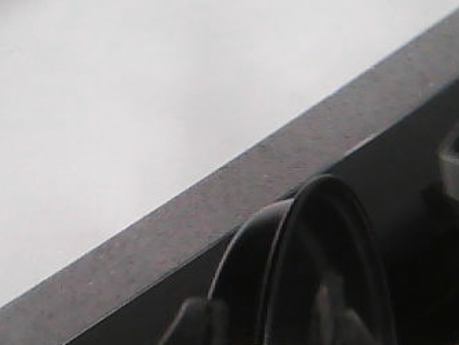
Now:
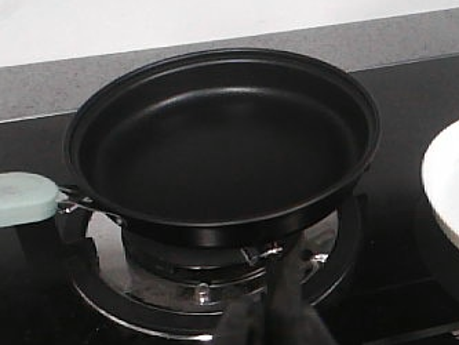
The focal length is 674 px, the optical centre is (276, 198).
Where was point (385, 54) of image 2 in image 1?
[211, 225]
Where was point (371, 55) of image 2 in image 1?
[200, 231]
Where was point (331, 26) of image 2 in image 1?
[161, 207]
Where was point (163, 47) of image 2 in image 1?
[15, 298]
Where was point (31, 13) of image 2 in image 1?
out of view
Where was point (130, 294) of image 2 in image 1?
out of view
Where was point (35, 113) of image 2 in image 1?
out of view
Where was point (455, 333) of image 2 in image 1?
out of view
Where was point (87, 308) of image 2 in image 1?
out of view
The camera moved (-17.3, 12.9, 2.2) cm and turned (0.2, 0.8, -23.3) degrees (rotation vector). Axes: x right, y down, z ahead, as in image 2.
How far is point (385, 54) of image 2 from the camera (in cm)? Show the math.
Match in image 1: (211, 225)
Lens distortion: small
With the camera's turn undone = (211, 225) rotated by (-0.2, -0.8, 23.3) degrees = (196, 197)
Shift in x = 196 − 385 = -189 px
Pixels from centre = 196 − 276 = -80 px
Depth = (focal length × move right − pixels from centre × move ahead) / shift = (674 × (-17.3) − (-80) × 2.2) / (-189) = (-11660.2 − (-176)) / (-189) = -11484.2 / (-189) = 60.8 cm
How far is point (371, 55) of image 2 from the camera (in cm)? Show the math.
Match in image 1: (200, 231)
Lens distortion: small
With the camera's turn undone = (200, 231) rotated by (-0.2, -0.8, 23.3) degrees = (183, 199)
Shift in x = 183 − 371 = -188 px
Pixels from centre = 183 − 276 = -93 px
Depth = (focal length × move right − pixels from centre × move ahead) / shift = (674 × (-17.3) − (-93) × 2.2) / (-188) = (-11660.2 − (-204.6)) / (-188) = -11455.6 / (-188) = 60.9 cm
